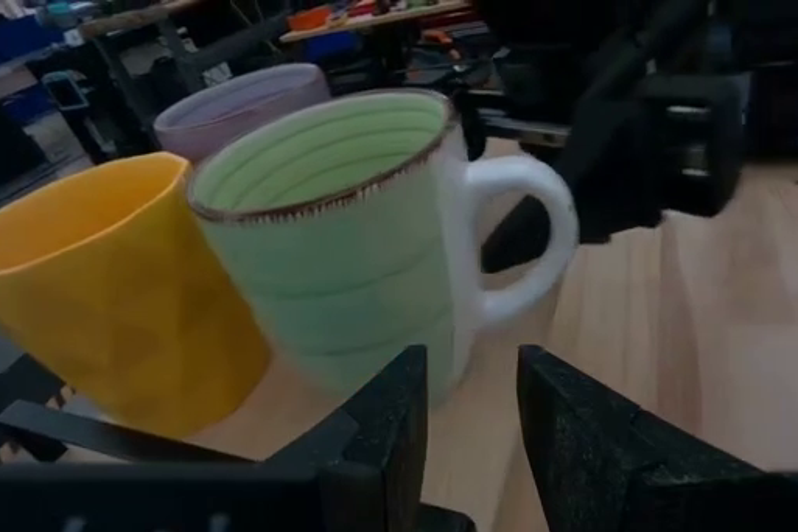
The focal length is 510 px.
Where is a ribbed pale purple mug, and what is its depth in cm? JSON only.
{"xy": [210, 125], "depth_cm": 21.1}
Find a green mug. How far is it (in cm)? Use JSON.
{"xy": [335, 201], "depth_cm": 12.5}
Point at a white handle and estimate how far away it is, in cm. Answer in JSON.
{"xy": [509, 173], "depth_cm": 15.5}
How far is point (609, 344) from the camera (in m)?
0.389
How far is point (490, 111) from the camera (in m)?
0.268
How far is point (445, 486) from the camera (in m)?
0.324
